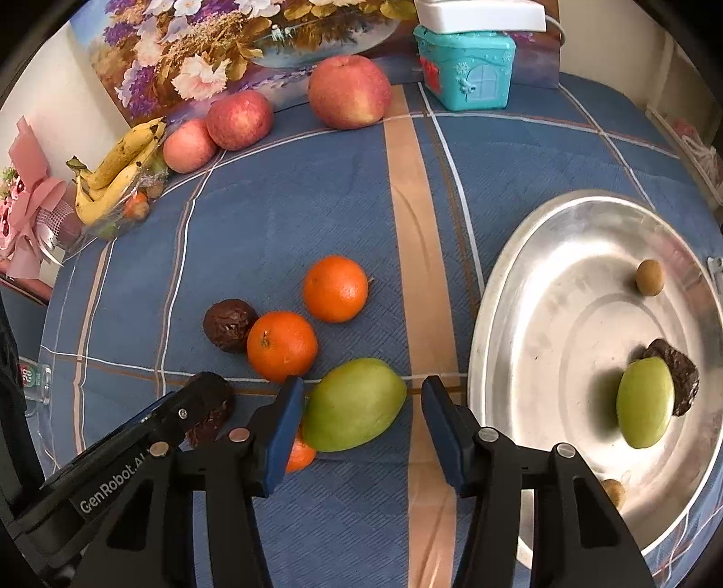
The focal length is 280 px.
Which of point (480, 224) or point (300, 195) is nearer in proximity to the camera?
point (480, 224)

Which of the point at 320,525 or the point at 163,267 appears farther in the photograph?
the point at 163,267

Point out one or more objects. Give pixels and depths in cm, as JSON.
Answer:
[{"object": "smooth green mango", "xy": [354, 405], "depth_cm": 10.9}]

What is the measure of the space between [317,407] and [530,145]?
9.48 inches

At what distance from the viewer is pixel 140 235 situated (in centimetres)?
24.9

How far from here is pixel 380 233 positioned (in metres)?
0.164

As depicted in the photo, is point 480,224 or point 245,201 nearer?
point 480,224

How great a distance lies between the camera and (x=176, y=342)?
0.182 meters

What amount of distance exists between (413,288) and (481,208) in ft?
0.226

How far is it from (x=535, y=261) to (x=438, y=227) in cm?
6.0

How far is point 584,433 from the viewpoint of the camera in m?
0.104

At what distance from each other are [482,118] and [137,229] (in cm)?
40.3

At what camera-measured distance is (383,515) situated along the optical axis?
0.383ft

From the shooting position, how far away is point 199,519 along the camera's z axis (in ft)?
0.434

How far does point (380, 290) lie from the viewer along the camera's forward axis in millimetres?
155

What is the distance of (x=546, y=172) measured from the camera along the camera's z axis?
15.1 centimetres

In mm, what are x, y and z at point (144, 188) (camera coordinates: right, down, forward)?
(-262, -148, 236)

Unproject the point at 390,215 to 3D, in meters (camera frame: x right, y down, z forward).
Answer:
(0.019, -0.060, 0.166)
